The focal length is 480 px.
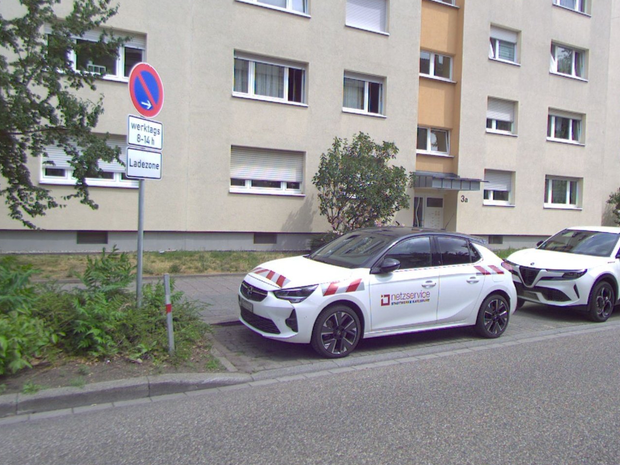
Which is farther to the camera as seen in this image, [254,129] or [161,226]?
[254,129]

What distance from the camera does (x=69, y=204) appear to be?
12.7 m

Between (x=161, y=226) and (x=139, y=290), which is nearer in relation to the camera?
(x=139, y=290)

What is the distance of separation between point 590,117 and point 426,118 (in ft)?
30.2

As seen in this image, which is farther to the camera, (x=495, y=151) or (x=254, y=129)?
(x=495, y=151)

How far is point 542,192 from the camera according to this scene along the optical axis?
2104 cm

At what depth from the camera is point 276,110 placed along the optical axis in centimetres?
1499

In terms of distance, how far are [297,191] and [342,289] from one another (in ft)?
33.3

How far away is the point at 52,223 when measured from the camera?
1256 cm

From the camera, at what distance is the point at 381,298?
228 inches

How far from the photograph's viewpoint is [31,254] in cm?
1207

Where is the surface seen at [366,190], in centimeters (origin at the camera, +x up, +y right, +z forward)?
(114, 162, 1368)

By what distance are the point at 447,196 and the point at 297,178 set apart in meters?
6.51

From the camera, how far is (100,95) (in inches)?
506

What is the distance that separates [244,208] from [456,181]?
757 centimetres

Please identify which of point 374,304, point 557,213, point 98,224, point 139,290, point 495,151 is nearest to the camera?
point 374,304

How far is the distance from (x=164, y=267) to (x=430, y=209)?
453 inches

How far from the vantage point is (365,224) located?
13428mm

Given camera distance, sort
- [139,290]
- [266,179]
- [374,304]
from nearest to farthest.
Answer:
[374,304]
[139,290]
[266,179]

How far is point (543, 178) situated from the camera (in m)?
21.1

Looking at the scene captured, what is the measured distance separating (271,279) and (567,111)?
2044 cm

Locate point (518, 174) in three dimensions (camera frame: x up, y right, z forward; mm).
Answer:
(2300, 8656, 19807)

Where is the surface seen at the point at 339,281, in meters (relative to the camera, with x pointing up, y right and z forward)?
(-0.56, 0.35, 5.71)
